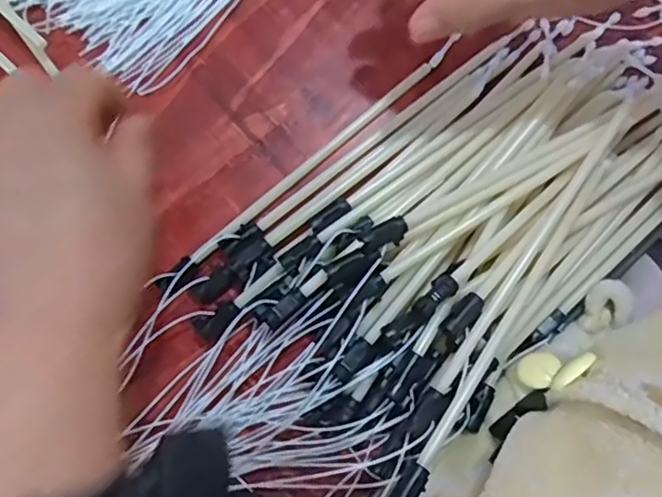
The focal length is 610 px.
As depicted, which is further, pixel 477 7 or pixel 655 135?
pixel 655 135

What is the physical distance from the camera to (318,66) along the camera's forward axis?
14.45 inches

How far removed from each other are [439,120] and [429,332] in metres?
0.13

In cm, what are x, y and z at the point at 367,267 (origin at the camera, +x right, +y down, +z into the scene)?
(1.8, 0.9, 29.7)

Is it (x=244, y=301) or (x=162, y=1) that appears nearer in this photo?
(x=244, y=301)

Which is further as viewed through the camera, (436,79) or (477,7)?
(436,79)

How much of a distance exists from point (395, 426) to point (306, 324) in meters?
0.07

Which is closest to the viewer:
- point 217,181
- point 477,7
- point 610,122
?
point 477,7

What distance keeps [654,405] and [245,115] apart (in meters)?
0.26

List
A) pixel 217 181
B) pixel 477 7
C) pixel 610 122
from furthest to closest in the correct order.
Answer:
pixel 217 181, pixel 610 122, pixel 477 7

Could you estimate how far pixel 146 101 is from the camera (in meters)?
0.36

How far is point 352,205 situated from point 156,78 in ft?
0.46

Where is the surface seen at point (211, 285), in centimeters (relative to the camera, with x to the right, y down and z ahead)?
(-6.3, 2.0, 33.0)

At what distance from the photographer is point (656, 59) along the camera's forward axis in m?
0.36

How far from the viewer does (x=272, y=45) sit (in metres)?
0.37

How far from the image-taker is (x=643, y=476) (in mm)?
174

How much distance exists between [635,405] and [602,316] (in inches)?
5.04

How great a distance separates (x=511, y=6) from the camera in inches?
10.33

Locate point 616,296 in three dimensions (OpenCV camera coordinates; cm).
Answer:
(14.6, 2.4, 31.0)

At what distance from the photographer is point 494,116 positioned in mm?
341

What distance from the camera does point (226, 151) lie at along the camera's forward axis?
35.6 cm

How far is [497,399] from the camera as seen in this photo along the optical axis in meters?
0.30

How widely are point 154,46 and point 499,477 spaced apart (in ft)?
0.99
